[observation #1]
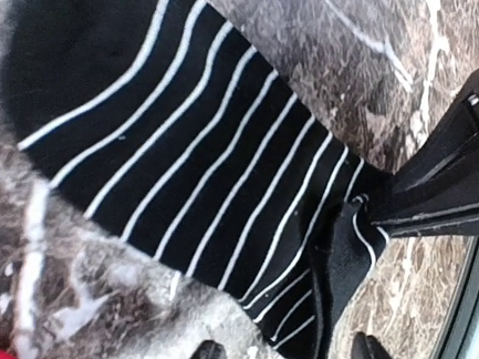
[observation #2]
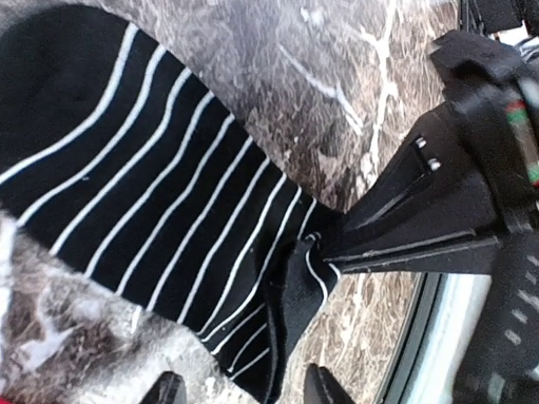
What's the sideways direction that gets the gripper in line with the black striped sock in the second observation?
left

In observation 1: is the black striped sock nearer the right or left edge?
left

